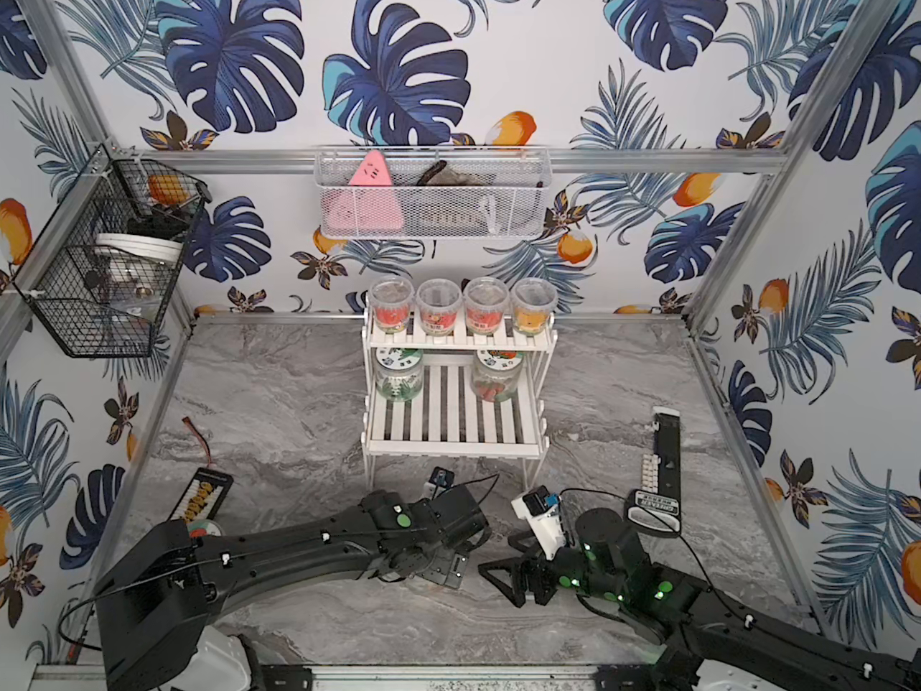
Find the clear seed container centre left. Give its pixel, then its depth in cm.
(438, 300), 79.1 cm
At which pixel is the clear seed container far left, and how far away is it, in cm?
(390, 299), 79.5 cm
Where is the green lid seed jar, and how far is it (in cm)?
(399, 370), 87.2 cm
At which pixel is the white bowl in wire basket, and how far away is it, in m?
(111, 249), 0.797 m
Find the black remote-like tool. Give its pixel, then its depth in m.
(657, 507), 0.934 m
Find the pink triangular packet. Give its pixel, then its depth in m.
(369, 204), 0.887 m
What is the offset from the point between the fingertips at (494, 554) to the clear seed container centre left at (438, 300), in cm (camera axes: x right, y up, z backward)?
-8.4, 38.0, 1.8
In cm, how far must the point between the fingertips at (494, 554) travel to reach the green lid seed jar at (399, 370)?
32.0
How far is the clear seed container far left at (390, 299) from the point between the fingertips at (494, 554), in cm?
41.3
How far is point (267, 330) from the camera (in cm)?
122.0
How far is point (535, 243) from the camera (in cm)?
113.5
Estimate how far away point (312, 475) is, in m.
0.994
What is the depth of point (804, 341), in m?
0.931
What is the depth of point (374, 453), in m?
0.866
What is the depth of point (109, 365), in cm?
98.3
